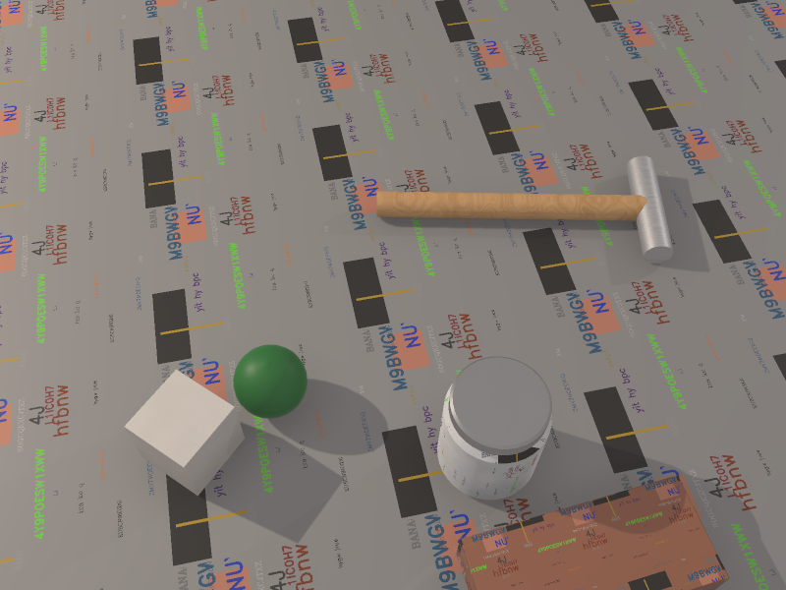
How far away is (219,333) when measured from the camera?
74.1 cm

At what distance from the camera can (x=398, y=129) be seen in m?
0.881

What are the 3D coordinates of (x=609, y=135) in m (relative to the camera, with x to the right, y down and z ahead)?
(0.225, -0.166, 0.881)

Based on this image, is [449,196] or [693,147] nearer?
[449,196]

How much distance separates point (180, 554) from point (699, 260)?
52.5 centimetres

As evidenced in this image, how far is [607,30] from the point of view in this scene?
3.188 ft

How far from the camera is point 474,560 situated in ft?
1.968

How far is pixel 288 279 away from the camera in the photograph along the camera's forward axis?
2.539ft

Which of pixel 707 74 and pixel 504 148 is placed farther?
pixel 707 74

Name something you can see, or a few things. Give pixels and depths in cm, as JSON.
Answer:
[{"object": "ball", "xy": [270, 382], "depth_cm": 65.4}, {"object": "hammer", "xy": [550, 206], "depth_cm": 79.7}]

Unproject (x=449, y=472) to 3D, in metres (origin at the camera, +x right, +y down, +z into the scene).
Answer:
(0.043, 0.136, 0.652)

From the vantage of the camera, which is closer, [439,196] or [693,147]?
[439,196]

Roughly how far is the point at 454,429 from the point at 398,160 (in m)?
0.343

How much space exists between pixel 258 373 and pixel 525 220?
12.25 inches

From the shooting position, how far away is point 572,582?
0.592 m

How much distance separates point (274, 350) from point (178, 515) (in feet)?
0.478

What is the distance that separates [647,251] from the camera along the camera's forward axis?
776 millimetres

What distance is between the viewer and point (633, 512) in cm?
62.1
